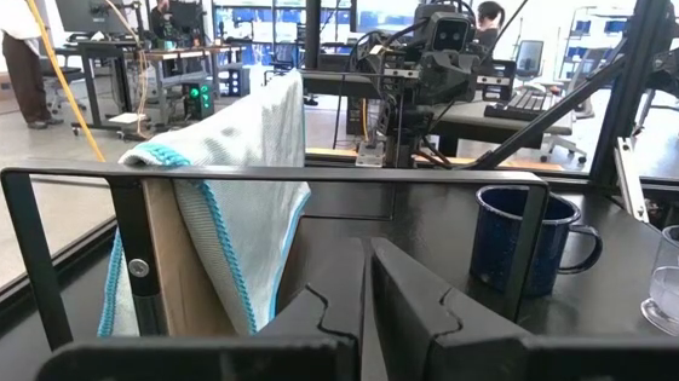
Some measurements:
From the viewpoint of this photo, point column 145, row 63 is 3.57 m away.
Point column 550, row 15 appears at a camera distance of 3.67 m.
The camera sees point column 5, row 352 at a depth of 0.31 m.
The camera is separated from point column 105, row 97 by 4.06 m.
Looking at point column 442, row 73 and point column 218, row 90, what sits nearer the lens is point column 442, row 73.
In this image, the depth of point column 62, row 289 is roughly 0.39 m.
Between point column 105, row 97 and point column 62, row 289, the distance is 4.40 m.
